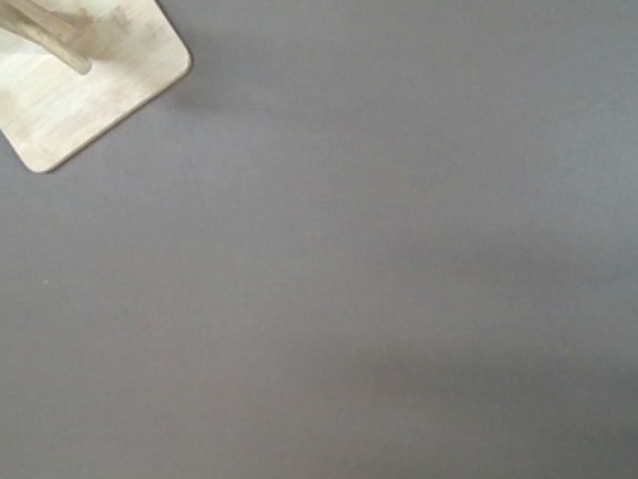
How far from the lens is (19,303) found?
1.969ft

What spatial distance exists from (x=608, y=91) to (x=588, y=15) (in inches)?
2.34

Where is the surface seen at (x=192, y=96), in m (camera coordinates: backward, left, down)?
(-0.587, 0.103, -0.114)

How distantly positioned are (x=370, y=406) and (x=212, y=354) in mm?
139

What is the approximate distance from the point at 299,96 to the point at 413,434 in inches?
11.58

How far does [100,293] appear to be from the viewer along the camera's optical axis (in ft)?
1.967

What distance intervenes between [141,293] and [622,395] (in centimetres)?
40.5

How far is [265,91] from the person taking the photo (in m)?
0.587

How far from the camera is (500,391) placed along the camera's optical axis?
60.7 centimetres

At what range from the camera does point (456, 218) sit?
59.6 centimetres

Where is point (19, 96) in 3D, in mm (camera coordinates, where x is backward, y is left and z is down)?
(-578, 242, -115)

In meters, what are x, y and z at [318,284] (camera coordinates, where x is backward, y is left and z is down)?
(-0.600, 0.002, 0.037)

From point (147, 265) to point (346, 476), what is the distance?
245 millimetres

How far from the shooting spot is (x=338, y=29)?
0.584 meters

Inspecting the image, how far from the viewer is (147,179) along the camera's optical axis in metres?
0.592

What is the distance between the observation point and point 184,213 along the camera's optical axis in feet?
1.950

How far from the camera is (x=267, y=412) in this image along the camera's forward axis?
0.608 meters

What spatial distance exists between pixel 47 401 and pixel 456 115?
1.366ft
